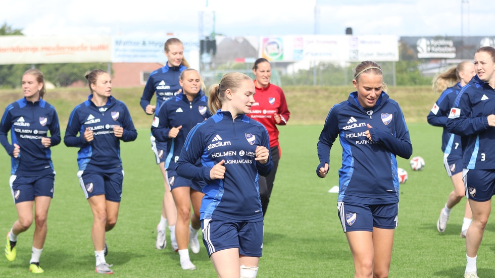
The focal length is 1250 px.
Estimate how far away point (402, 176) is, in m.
25.766
